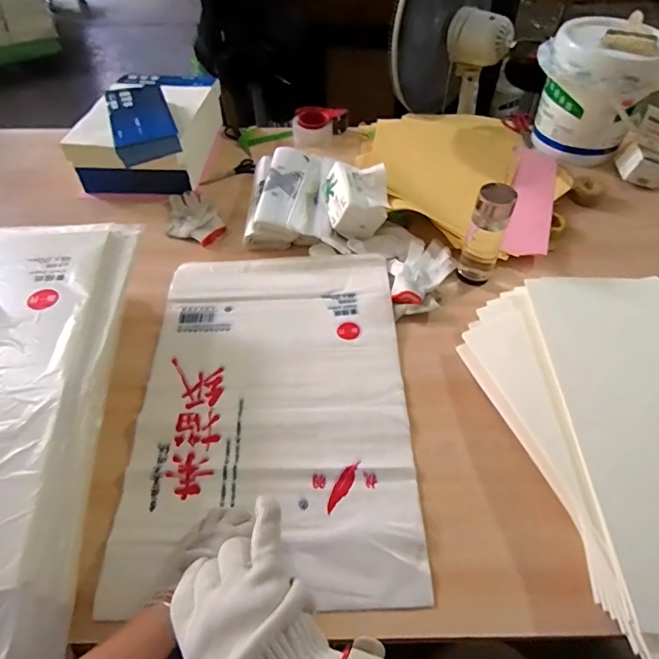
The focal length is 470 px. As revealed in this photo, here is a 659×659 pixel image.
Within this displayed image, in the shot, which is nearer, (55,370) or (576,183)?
(55,370)

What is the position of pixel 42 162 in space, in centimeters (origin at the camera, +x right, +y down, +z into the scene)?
(-74.4, -43.4, 121.0)

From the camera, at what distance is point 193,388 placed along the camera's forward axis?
2.437 feet

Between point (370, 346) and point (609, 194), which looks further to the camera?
point (609, 194)

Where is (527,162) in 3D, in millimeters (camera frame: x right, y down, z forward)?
(473, -398, 1115)

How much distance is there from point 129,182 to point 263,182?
299mm

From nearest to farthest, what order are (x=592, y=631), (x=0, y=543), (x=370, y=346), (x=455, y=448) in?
(x=0, y=543), (x=592, y=631), (x=455, y=448), (x=370, y=346)

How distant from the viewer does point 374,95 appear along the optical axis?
2.376 meters

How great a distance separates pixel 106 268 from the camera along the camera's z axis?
693mm

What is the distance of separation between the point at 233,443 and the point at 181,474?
0.082 metres

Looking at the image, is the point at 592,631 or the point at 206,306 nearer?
the point at 592,631

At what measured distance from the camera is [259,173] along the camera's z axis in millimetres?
1074

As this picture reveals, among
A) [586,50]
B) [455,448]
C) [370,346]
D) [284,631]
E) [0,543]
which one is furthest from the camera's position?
[586,50]

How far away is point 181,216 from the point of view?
3.351 ft

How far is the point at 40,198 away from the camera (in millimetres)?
1195

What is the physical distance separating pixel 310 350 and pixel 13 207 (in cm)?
90.8

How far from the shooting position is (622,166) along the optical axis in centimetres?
111.6

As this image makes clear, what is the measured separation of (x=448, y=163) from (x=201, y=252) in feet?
1.955

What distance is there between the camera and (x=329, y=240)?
0.931 m

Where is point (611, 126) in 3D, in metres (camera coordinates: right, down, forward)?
(0.657, -0.473, 1.086)

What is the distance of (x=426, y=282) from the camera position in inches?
34.36

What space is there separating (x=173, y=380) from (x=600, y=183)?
1.033 m

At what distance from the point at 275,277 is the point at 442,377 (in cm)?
36.7
